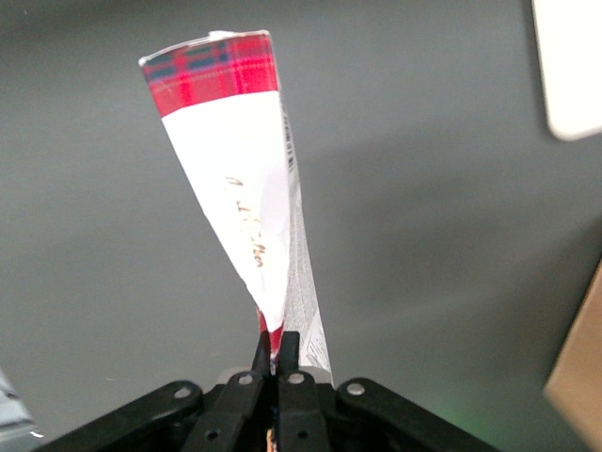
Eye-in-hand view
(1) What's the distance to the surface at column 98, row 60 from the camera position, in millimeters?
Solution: ~520 mm.
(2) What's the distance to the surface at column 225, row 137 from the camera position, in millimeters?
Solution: ~131 mm.
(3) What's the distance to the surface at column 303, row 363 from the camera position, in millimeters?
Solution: ~151 mm.
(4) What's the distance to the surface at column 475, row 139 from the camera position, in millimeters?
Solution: ~538 mm.
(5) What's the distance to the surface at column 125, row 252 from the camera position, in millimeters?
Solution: ~600 mm.
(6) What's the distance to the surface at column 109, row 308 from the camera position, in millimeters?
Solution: ~629 mm.
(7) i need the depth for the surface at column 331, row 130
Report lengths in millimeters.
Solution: ~539 mm.
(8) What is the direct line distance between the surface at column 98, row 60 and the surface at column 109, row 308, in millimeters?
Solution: ~396 mm.
